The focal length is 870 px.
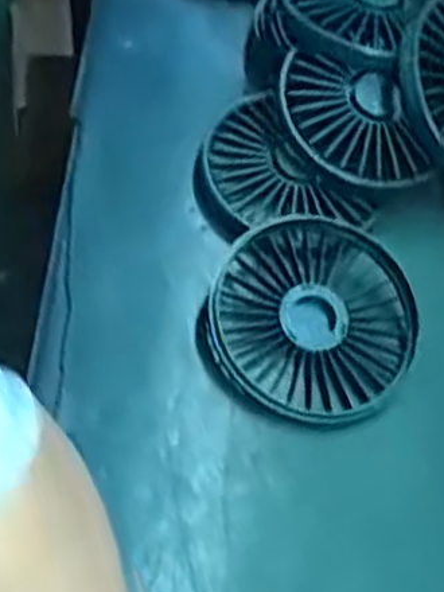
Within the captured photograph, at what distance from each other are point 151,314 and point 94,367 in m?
0.035

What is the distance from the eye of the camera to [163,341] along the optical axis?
366 mm

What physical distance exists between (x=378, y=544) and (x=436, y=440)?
0.167 ft

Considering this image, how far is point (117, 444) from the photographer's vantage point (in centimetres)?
33.9

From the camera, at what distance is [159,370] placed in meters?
0.359

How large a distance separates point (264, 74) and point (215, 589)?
0.244 metres

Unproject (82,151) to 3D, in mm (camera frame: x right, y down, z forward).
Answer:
(-66, -68, 405)

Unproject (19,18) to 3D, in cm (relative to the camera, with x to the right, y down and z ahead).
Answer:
(-28.9, -39.6, 121.0)

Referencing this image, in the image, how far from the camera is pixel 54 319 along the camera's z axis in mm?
360

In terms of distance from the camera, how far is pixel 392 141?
40.5 cm

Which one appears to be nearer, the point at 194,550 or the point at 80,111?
the point at 194,550

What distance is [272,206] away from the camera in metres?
0.400

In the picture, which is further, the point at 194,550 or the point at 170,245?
the point at 170,245

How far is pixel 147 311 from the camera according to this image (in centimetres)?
37.2

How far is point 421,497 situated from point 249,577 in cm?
7.8

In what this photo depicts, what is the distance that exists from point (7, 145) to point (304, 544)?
0.982 m

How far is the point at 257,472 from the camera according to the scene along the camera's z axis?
13.72 inches

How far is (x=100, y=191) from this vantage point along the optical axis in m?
0.396

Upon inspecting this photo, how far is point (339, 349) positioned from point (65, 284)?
119mm

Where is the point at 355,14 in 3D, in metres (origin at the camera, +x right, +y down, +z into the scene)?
(0.061, -0.131, 0.414)
